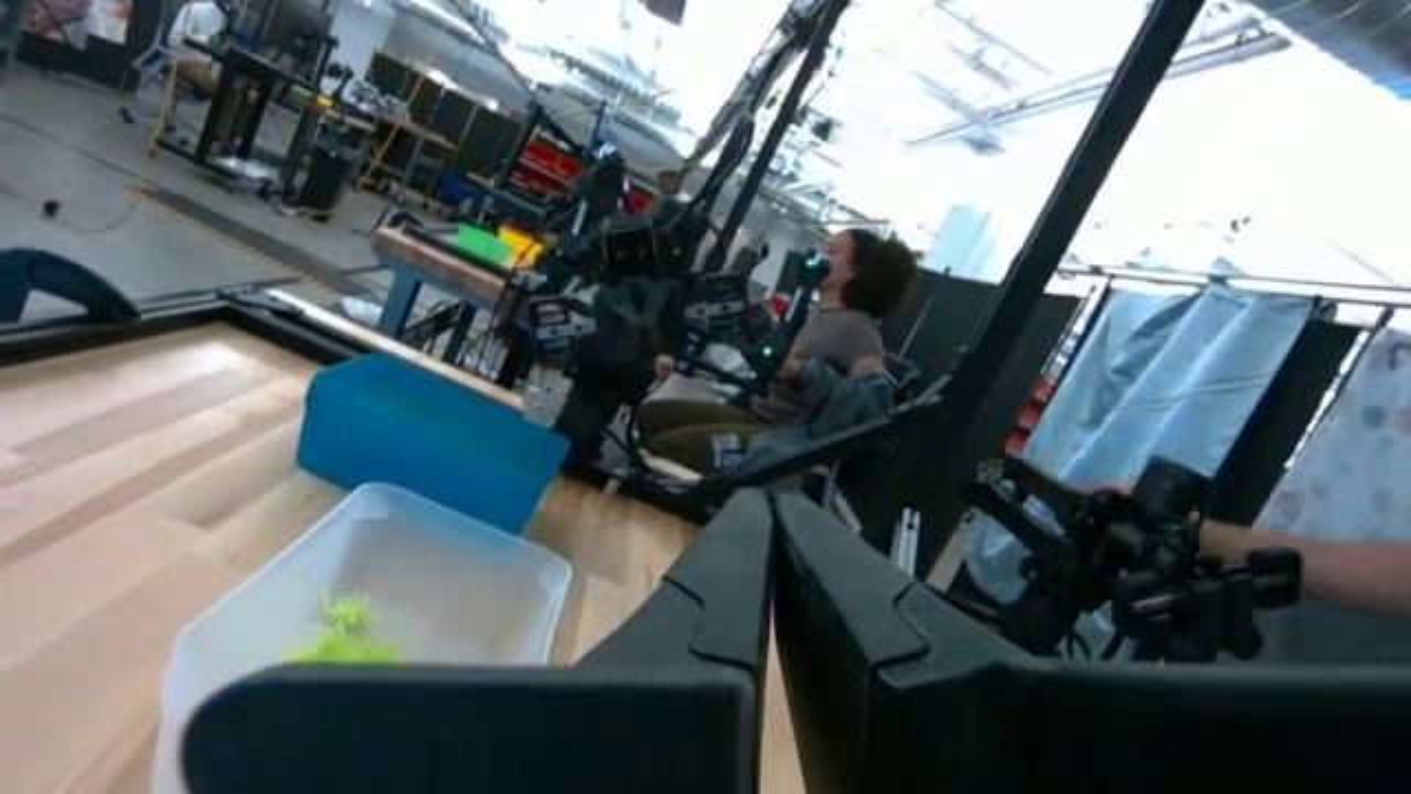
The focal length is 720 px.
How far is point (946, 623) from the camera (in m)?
0.065
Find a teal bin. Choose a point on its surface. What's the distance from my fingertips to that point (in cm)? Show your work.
Where the fingertips would meet: at (776, 528), depth ≈ 11.0 cm
Teal bin: at (404, 431), depth ≈ 50.3 cm
Forward = object depth - fingertip depth = 50.3 - 11.0 = 39.3 cm
Right of the fingertips ≈ -22.6 cm
Down from the fingertips ≈ 0.1 cm
Straight-line distance = sqrt(forward^2 + right^2 + down^2) = sqrt(39.3^2 + (-22.6)^2 + 0.1^2) = 45.3 cm
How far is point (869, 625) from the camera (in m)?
0.066
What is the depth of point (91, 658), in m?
0.296
